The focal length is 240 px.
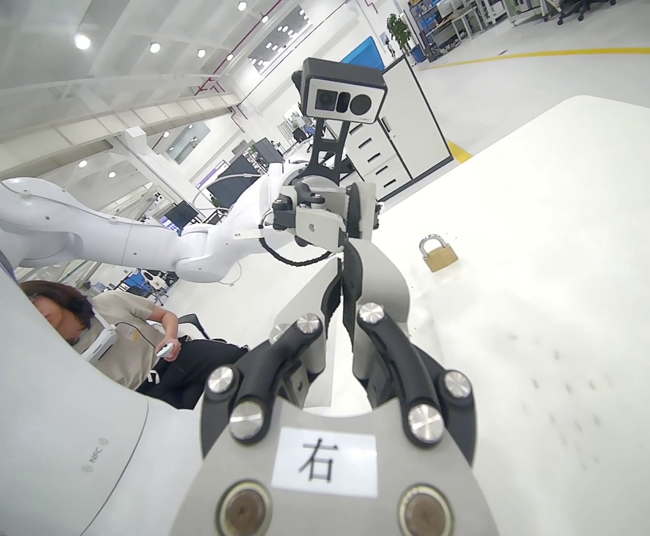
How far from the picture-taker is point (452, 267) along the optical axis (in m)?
0.38

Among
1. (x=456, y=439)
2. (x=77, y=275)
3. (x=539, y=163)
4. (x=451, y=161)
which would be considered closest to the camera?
(x=456, y=439)

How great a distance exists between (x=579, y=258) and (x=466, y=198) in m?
0.24

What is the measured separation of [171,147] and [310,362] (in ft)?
24.38

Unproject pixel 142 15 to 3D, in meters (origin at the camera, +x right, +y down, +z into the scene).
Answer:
(-2.811, -3.527, 3.112)

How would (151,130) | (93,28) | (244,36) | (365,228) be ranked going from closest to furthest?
(365,228), (93,28), (151,130), (244,36)

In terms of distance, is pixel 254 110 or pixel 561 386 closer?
pixel 561 386

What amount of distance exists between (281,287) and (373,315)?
2588 mm

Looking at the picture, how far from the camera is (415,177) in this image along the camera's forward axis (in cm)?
210.7

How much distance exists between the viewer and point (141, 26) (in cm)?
327.6

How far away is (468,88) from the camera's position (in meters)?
2.95

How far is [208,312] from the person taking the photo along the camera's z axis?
356.2 cm

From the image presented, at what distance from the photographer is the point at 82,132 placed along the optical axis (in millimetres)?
3243

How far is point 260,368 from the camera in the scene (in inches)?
2.75

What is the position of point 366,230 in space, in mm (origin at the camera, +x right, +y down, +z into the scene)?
(28, -18, 186)

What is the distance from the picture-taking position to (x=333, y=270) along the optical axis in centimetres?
11.2

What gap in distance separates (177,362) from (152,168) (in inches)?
174.28

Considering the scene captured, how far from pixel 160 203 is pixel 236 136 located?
2.46 m

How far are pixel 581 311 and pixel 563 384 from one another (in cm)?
7.6

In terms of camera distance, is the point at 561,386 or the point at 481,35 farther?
the point at 481,35

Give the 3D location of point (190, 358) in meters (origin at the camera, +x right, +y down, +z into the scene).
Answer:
(-0.734, 0.543, 1.211)

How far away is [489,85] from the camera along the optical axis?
2.62 meters

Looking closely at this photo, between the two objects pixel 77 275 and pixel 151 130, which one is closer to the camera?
pixel 77 275
